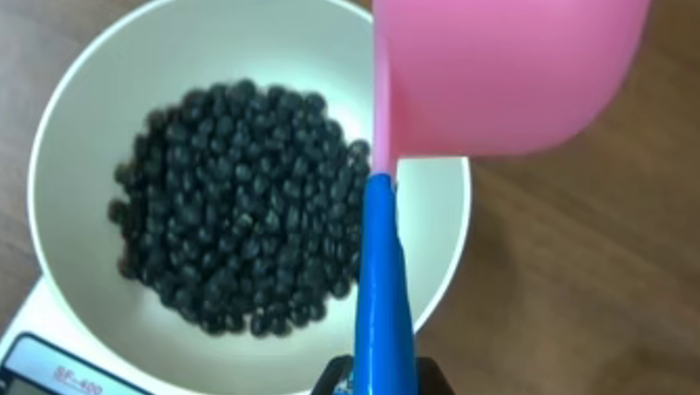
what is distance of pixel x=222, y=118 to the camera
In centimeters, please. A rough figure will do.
Pixel x=222, y=118 sits 31 cm from the camera.
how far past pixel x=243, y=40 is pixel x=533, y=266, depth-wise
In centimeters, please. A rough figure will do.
Relative to pixel x=243, y=40, pixel x=533, y=266 is further back by 7 cm.
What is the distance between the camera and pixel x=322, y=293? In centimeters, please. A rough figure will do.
Looking through the camera, pixel x=322, y=293 is about 32 cm away.
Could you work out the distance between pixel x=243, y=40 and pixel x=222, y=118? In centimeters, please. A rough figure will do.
Straight-line distance, pixel x=243, y=40 to pixel x=222, y=118: 4 cm.
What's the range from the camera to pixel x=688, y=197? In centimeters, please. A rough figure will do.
Pixel x=688, y=197 appears at a camera distance of 40 cm.
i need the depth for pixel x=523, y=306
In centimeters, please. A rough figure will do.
Pixel x=523, y=306 has a depth from the camera of 37 cm.
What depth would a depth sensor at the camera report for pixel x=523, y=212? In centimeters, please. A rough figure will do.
The distance from the camera to pixel x=523, y=212 comes out to 39 cm.
